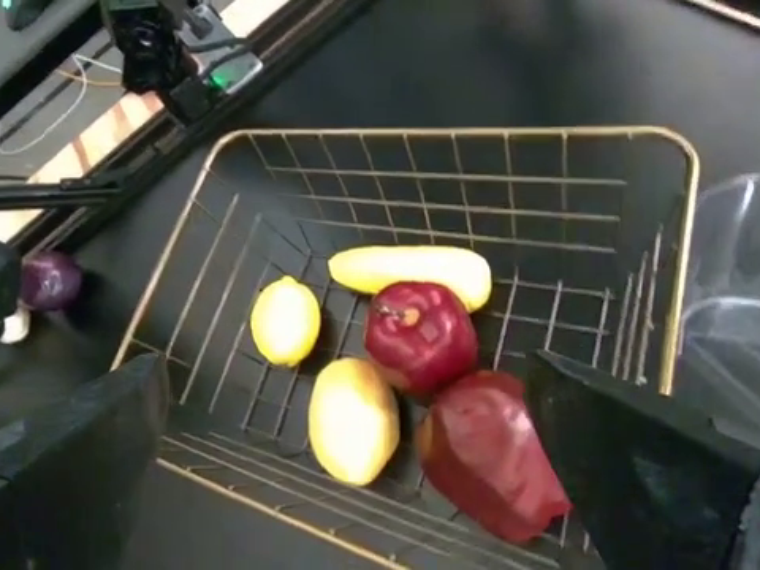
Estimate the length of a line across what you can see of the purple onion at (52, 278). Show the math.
True size ≈ 6.4 cm
Endpoints: (52, 250), (52, 311)
Size in the image = 311 − 250 = 61 px
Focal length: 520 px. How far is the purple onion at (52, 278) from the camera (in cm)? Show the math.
Depth = focal length × true size ÷ size in the image = 520 × 6.4 ÷ 61 = 54.6 cm
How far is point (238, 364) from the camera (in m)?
0.435
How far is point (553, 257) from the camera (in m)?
0.362
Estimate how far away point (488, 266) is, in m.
0.352
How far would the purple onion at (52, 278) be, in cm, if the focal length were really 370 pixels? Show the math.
Depth = focal length × true size ÷ size in the image = 370 × 6.4 ÷ 61 = 38.8 cm
